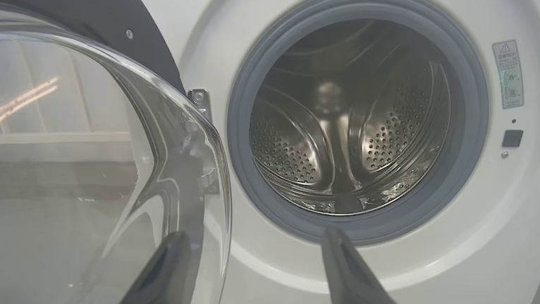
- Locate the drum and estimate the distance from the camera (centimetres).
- column 351, row 121, 49 cm
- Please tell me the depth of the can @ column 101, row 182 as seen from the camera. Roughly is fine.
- No can visible
